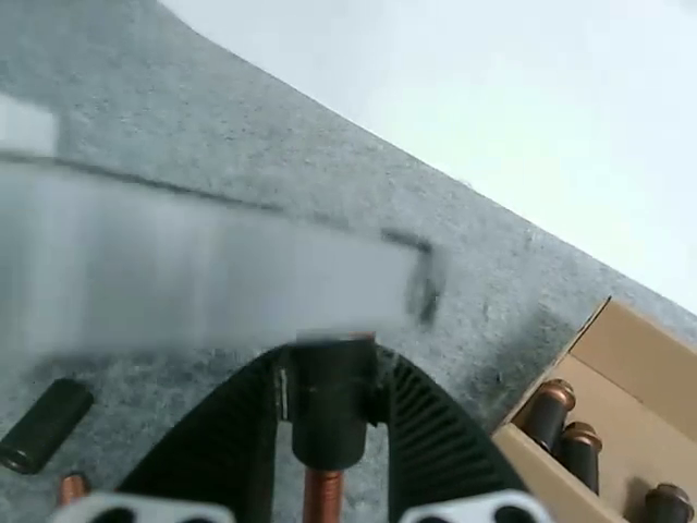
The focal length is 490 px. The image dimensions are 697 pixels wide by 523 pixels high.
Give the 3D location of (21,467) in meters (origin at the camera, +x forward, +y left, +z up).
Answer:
(0.178, 0.124, -0.075)

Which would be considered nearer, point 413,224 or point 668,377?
point 668,377

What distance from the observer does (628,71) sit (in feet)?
1.24

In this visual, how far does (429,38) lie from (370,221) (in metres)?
0.19

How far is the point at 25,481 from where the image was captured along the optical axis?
18.0 centimetres

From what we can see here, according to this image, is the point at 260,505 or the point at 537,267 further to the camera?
the point at 537,267

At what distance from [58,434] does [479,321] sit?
9.42 inches

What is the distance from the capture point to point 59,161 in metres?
0.33

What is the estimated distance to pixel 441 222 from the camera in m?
0.41

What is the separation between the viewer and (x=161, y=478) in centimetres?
7.8

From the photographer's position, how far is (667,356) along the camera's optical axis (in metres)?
0.29

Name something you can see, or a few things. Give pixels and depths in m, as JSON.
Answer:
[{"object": "copper bolt", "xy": [321, 491], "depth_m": 0.122}, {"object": "black sleeve", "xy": [330, 410], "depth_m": 0.115}, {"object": "loose sleeve", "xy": [43, 426], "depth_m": 0.185}, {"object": "loose bolt", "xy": [71, 484], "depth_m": 0.183}]

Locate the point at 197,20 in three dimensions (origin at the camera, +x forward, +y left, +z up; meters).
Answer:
(0.601, 0.200, 0.295)

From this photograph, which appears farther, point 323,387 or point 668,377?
point 668,377

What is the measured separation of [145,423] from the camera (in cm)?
21.0

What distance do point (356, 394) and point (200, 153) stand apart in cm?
32.4

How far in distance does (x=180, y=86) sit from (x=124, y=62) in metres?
0.06

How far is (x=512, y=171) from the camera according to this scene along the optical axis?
0.45 meters
